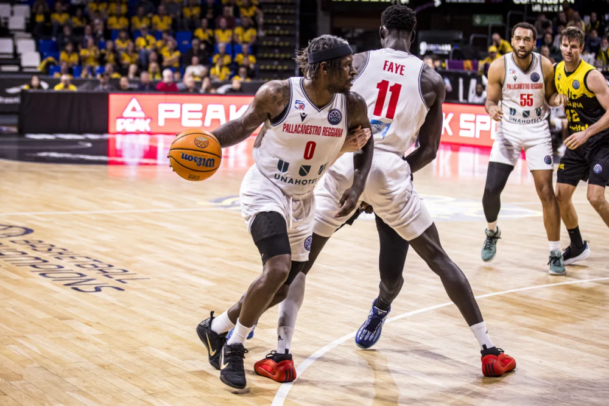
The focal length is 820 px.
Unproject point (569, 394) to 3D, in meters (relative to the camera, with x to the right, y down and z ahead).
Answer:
(1.40, 1.01, 4.33)

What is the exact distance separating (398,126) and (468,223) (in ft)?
15.9

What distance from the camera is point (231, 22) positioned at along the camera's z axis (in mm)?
23531

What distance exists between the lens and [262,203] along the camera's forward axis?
14.1ft

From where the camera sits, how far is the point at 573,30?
6.93 meters

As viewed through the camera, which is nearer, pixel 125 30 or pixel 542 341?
pixel 542 341

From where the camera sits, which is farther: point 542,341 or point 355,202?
point 542,341

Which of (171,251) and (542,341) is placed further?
(171,251)

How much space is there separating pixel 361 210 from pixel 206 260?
275 cm

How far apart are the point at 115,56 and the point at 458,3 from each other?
33.3 ft

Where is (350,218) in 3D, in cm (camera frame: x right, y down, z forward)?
(30, 10, 531)

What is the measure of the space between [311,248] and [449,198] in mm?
6394

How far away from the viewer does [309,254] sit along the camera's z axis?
15.4 ft

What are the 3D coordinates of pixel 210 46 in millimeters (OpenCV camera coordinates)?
(-2648, -4405, 23156)

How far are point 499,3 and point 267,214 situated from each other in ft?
69.2

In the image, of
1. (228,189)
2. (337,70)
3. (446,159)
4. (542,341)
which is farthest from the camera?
(446,159)

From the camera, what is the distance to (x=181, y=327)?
5.39m

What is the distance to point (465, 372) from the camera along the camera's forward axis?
185 inches

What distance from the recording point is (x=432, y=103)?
479 centimetres

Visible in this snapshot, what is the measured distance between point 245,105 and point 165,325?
1322 cm

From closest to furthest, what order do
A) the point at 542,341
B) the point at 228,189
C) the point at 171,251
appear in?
the point at 542,341 → the point at 171,251 → the point at 228,189

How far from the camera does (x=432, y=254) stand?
4.71 metres

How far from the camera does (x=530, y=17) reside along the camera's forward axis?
908 inches
